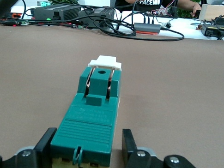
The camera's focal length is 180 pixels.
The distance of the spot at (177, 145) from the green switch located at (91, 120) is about 86 mm.
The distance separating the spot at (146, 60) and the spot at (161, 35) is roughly 279 mm.
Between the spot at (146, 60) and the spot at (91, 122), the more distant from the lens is the spot at (146, 60).
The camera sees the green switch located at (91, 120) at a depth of 148 mm.
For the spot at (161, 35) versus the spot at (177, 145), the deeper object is the spot at (161, 35).
